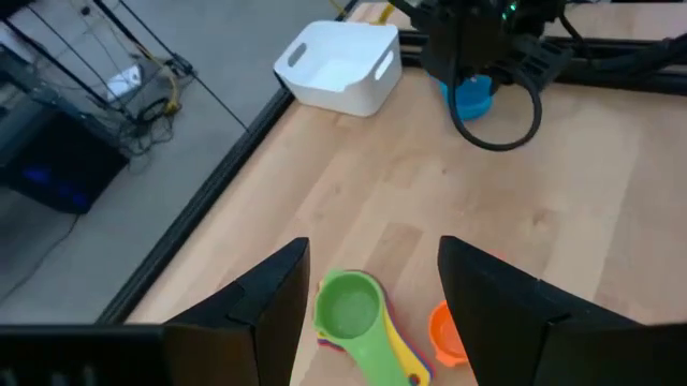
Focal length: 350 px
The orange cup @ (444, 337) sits 29.3 cm from the gripper's fingertips.
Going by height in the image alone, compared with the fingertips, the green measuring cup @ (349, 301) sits lower.
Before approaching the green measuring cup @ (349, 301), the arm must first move 0.8 cm left and 18.0 cm down.
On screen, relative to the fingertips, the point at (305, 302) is lower.
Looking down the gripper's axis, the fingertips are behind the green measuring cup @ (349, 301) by 21.7 cm.
